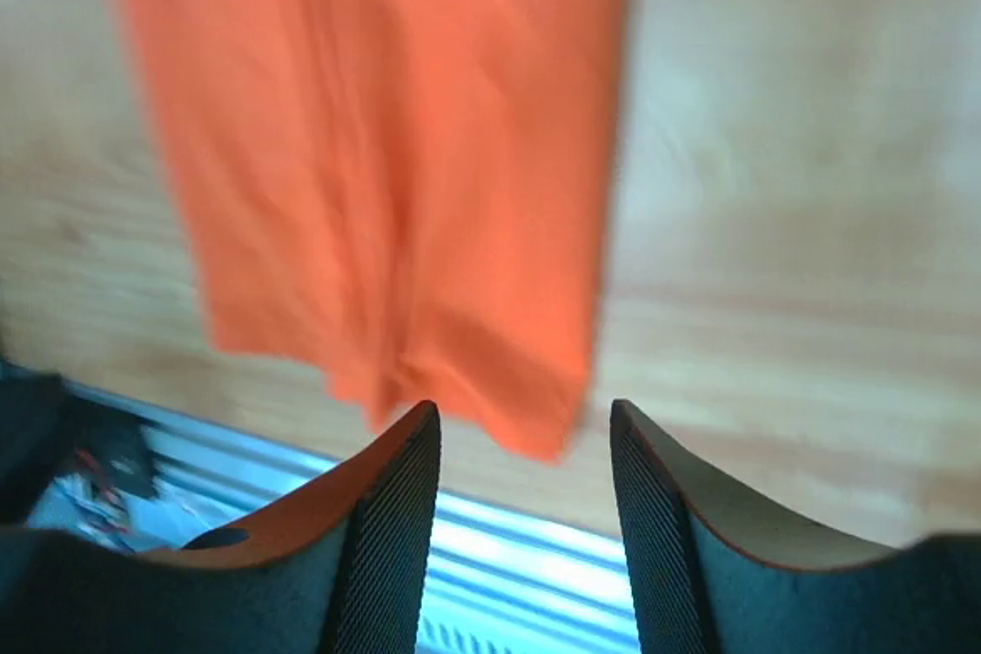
**The orange garment seen at (382, 98) is to the right of the end effector, true?**
No

**Looking down the gripper's axis, how far ahead of the tips is the orange garment seen at (382, 98)? [millimetres] Roughly is fine.**
145 millimeters

